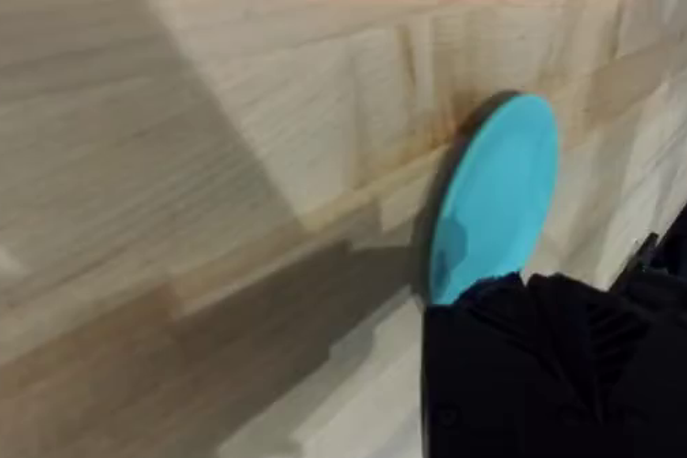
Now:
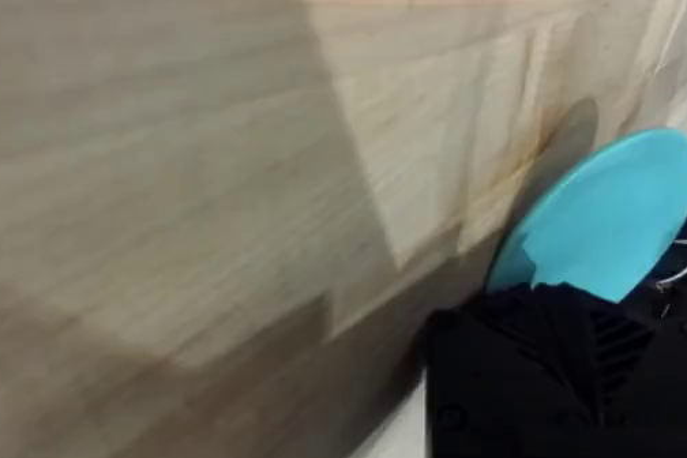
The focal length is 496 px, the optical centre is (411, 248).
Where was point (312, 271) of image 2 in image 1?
[206, 218]
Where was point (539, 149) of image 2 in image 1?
[458, 130]
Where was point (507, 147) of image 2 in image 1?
[413, 127]
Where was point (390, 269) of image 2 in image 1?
[296, 227]
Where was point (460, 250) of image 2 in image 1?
[384, 218]
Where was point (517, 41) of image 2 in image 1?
[389, 35]
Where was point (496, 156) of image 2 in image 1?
[401, 134]
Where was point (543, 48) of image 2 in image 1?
[427, 39]
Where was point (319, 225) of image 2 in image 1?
[203, 181]
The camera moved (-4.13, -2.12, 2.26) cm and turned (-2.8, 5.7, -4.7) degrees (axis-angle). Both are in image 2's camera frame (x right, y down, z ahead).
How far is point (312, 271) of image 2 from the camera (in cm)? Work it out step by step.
In image 1: (206, 218)
Lens distortion: small
With the camera's turn undone = (206, 218) rotated by (2.8, -5.7, 4.7) degrees = (149, 172)
Disparity in x = 149 - 312 = -163 px
Pixels from centre = 149 - 411 = -262 px
Depth = (focal length * move right - pixels from centre * move ahead) / disparity = (496 * (-4.13) - (-262) * 2.26) / (-163) = (-2048.48 - (-592.12)) / (-163) = -1456.36 / (-163) = 8.9 cm
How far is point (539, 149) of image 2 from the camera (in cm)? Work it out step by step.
In image 1: (458, 130)
Lens distortion: small
With the camera's turn undone = (458, 130) rotated by (2.8, -5.7, 4.7) degrees = (419, 107)
Disparity in x = 419 - 539 = -120 px
Pixels from centre = 419 - 411 = 8 px
Depth = (focal length * move right - pixels from centre * move ahead) / disparity = (496 * (-4.13) - 8 * 2.26) / (-120) = (-2048.48 - 18.08) / (-120) = -2066.56 / (-120) = 17.2 cm
